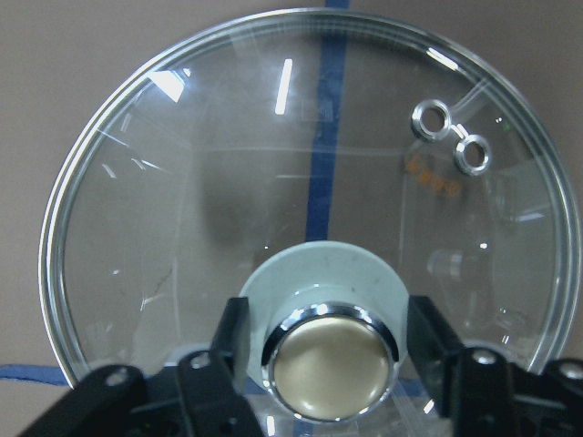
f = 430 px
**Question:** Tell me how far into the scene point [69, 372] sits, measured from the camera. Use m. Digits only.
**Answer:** 0.200

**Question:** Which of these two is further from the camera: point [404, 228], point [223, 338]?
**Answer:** point [404, 228]

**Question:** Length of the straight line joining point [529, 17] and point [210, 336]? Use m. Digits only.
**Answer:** 0.196

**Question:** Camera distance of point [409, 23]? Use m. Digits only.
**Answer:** 0.172

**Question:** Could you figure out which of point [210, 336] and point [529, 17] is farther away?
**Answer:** point [210, 336]

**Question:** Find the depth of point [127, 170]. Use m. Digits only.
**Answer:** 0.181

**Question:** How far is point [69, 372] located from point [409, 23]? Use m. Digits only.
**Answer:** 0.217

